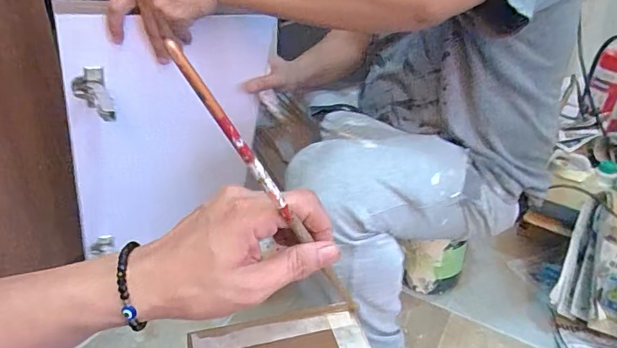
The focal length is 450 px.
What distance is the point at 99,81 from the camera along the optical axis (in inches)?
23.61

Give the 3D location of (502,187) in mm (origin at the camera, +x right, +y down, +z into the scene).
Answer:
(316, 21, 738)

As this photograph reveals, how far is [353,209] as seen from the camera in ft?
1.87

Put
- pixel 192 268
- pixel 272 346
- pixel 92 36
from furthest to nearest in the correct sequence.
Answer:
pixel 92 36 → pixel 272 346 → pixel 192 268

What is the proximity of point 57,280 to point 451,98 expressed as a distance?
58.9 centimetres

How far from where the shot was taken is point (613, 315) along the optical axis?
94.3cm

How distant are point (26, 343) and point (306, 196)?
0.670ft

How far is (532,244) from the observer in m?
1.20

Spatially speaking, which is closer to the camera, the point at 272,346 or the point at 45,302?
the point at 45,302

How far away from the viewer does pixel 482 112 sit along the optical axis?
2.326 feet

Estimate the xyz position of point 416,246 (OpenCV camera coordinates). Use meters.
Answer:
(0.234, 0.158, 0.980)

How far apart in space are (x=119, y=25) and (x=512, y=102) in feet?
1.91

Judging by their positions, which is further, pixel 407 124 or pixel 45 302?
pixel 407 124

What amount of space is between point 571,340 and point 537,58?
597 millimetres

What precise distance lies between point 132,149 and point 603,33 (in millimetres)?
2380

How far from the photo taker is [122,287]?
293mm

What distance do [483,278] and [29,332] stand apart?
1.04 m

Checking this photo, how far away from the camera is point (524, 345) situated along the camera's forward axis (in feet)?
3.09

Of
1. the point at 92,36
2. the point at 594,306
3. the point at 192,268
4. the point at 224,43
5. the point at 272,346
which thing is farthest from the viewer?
the point at 594,306

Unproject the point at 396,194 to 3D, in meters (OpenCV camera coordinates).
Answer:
(0.117, 0.028, 0.599)

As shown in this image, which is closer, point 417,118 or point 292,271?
point 292,271

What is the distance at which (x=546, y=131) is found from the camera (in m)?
0.75

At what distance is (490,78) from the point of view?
2.265 feet
